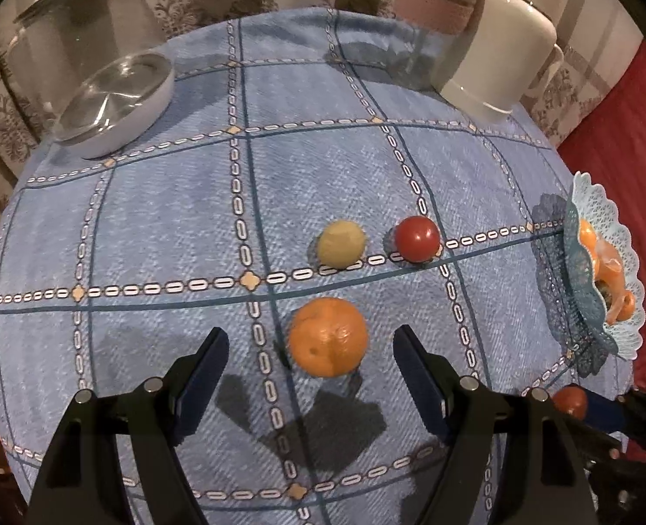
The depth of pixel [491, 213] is 19.8 cm.
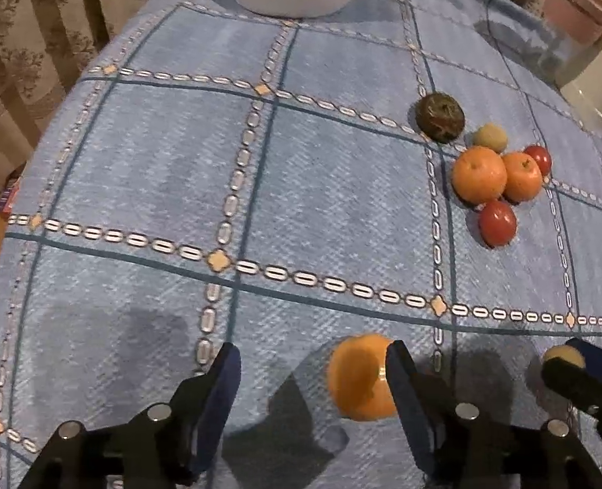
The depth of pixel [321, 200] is 19.2 cm.
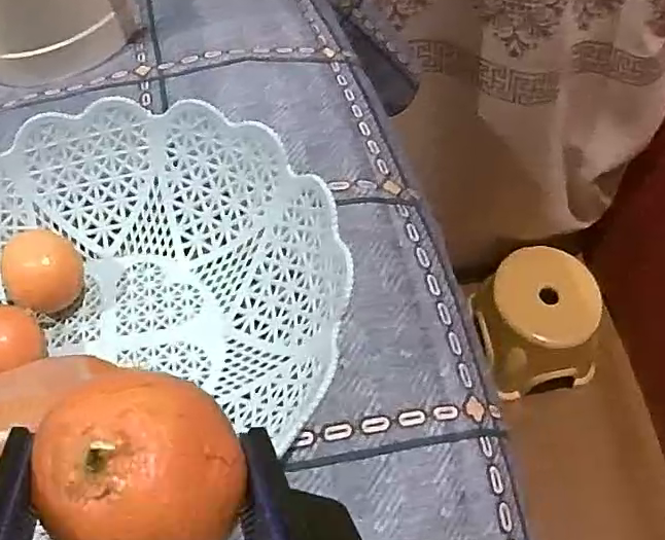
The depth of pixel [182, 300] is 29.0 cm.
